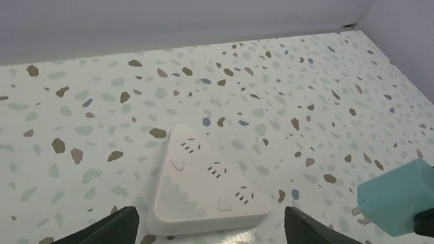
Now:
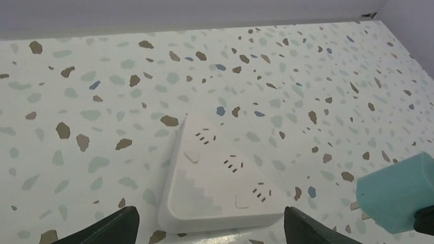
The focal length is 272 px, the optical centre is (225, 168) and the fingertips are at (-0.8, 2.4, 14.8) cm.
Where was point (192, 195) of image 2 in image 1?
[177, 200]
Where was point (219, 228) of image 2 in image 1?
[205, 230]
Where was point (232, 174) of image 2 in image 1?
[216, 179]
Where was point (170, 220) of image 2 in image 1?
[158, 223]
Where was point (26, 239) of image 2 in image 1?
out of view
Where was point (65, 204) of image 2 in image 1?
[61, 213]
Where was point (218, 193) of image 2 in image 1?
[202, 197]
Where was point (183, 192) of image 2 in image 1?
[169, 198]
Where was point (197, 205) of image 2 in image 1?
[182, 209]
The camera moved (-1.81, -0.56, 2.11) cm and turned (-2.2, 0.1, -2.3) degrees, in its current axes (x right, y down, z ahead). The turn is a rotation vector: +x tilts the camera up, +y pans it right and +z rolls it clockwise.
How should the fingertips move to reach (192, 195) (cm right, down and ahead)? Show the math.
In image 1: (177, 200)
Lens distortion: small
Without the rotation = (177, 200) rotated by (2.2, -0.1, 2.3) degrees = (176, 188)
Disparity in x = 176 - 192 = -16 px
Pixels from centre = 176 - 225 = -49 px
Depth = (focal length × move right - pixels from centre × move ahead) / disparity = (272 × (-1.81) - (-49) × 2.11) / (-16) = (-492.32 - (-103.39)) / (-16) = -388.93 / (-16) = 24.3 cm
Right of the camera = (x - centre x) × depth / focal length = (192 - 225) × 24.3 / 272 = -2.9 cm
Down from the camera = (y - centre y) × depth / focal length = (195 - 168) × 24.3 / 272 = 2.4 cm
Offset = (right, down, depth) - fingertips = (-2.9, 2.4, 24.3) - (-0.8, 2.4, 14.8) = (-2.1, 0.0, 9.5) cm
Between the fingers? no
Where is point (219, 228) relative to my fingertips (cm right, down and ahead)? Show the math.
In image 1: (205, 230)
Lens distortion: small
Without the rotation = (205, 230) rotated by (2.2, -0.1, 2.3) degrees = (202, 218)
Disparity in x = 202 - 219 = -17 px
Pixels from centre = 202 - 225 = -23 px
Depth = (focal length × move right - pixels from centre × move ahead) / disparity = (272 × (-1.81) - (-23) × 2.11) / (-17) = (-492.32 - (-48.53)) / (-17) = -443.79 / (-17) = 26.1 cm
Right of the camera = (x - centre x) × depth / focal length = (219 - 225) × 26.1 / 272 = -0.6 cm
Down from the camera = (y - centre y) × depth / focal length = (228 - 168) × 26.1 / 272 = 5.8 cm
Offset = (right, down, depth) - fingertips = (-0.6, 5.8, 26.1) - (-0.8, 2.4, 14.8) = (0.2, 3.4, 11.3) cm
Between the fingers? no
